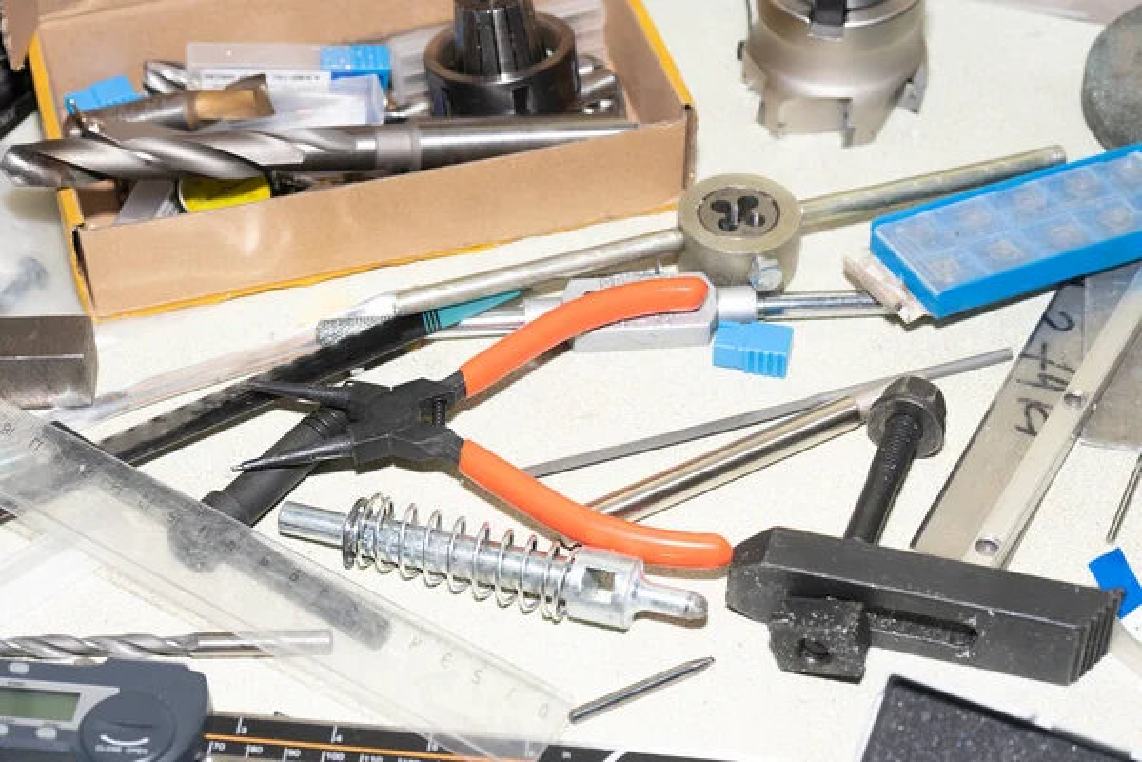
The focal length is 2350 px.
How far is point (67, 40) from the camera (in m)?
0.81
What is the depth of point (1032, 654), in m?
0.66
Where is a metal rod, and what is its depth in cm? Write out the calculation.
Position in the image: (756, 418)
Opposite edges: (528, 471), (1007, 353)
Size in the image = sqrt((1007 - 528)^2 + (471 - 353)^2) = 493 px
True size ≈ 15.3 cm
Depth = focal length * true size / size in the image = 2350 * 15.3 / 493 = 72.9 cm
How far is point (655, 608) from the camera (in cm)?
66.4
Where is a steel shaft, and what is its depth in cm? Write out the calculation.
Position in the image: (492, 564)
Opposite edges: (278, 519), (705, 614)
Size in the image = sqrt((705 - 278)^2 + (614 - 519)^2) = 437 px
True size ≈ 12.5 cm
Depth = focal length * true size / size in the image = 2350 * 12.5 / 437 = 67.2 cm
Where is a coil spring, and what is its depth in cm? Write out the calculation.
Position in the image: (453, 562)
Opposite edges: (345, 526), (564, 585)
Size in the image = sqrt((564 - 345)^2 + (585 - 526)^2) = 227 px
True size ≈ 6.6 cm
Depth = focal length * true size / size in the image = 2350 * 6.6 / 227 = 68.3 cm
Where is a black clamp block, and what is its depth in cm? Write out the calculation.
Position in the image: (914, 608)
Opposite edges: (728, 585), (1108, 635)
Size in the image = sqrt((1108 - 728)^2 + (635 - 585)^2) = 383 px
True size ≈ 10.7 cm
Depth = focal length * true size / size in the image = 2350 * 10.7 / 383 = 65.7 cm
